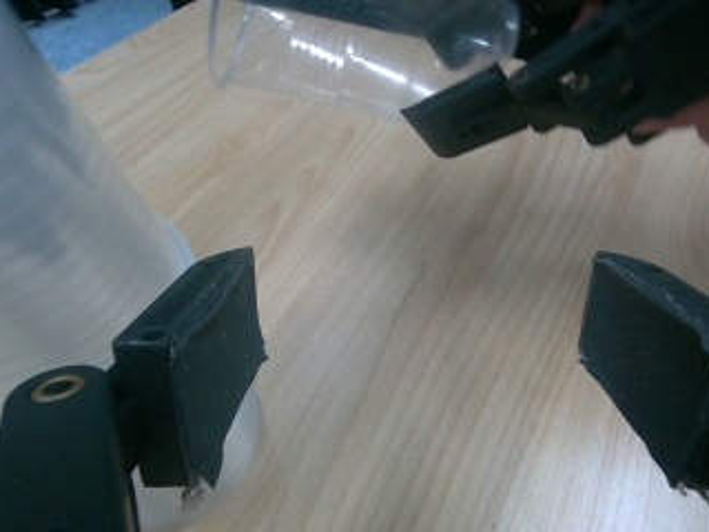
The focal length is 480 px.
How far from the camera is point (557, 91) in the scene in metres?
0.136

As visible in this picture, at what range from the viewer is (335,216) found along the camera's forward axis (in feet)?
0.896

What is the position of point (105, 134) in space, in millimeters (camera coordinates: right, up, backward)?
(-173, 92, -342)

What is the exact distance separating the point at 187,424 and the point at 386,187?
0.231m

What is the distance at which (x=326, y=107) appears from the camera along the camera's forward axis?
1.135 feet

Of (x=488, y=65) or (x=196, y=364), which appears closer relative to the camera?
(x=196, y=364)

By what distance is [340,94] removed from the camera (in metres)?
0.174

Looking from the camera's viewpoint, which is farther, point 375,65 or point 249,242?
point 249,242

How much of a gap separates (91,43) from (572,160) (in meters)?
2.004

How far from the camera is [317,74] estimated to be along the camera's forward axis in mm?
170

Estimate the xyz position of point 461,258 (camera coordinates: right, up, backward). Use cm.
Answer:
(5.6, 0.4, -24.7)

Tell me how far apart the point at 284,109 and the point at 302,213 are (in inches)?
4.36

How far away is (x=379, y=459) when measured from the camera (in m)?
0.185

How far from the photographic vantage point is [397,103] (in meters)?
0.174

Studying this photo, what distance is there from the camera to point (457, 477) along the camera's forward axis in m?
0.179

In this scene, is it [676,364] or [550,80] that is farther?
[550,80]

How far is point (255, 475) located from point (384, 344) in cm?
7.5

